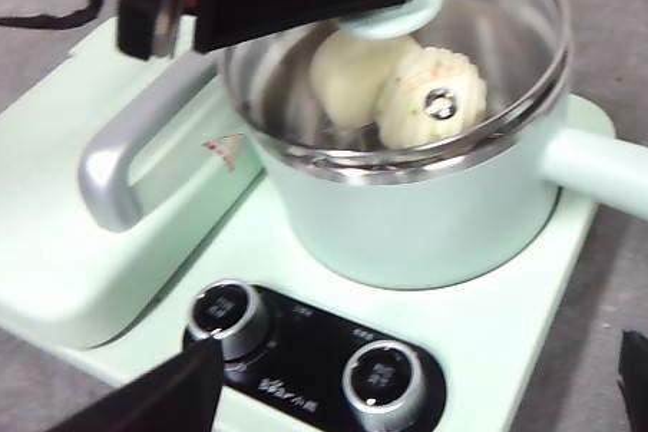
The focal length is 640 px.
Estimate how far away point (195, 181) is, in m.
0.340
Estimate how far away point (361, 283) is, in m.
0.323
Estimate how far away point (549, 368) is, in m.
0.344
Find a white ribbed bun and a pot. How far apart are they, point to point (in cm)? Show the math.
White ribbed bun: at (433, 95), depth ≈ 30.3 cm
Pot: at (430, 216), depth ≈ 27.7 cm
Difference across the image ≈ 5.6 cm
Depth difference = 30.3 − 27.7 = 2.6 cm
Distance = √(difference across the image² + depth difference²) = √(5.6² + 2.6²) = 6.2 cm
